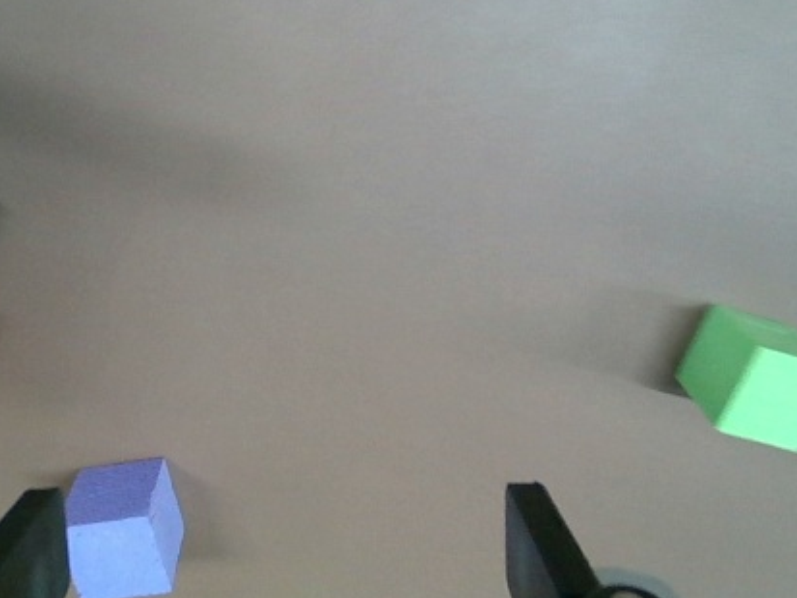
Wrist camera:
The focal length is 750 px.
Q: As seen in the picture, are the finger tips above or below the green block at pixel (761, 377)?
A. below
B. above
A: A
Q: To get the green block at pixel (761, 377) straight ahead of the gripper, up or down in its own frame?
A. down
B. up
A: A
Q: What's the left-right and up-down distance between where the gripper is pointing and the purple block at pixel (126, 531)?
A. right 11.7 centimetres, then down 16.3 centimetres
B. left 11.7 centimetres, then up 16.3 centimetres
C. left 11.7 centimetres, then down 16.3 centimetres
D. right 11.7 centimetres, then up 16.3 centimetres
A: C
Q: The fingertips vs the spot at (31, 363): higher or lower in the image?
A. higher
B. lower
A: B
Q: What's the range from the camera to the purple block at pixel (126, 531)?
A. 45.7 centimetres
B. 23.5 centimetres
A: A
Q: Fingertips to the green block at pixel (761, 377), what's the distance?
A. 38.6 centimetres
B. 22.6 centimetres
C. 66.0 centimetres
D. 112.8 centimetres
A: A
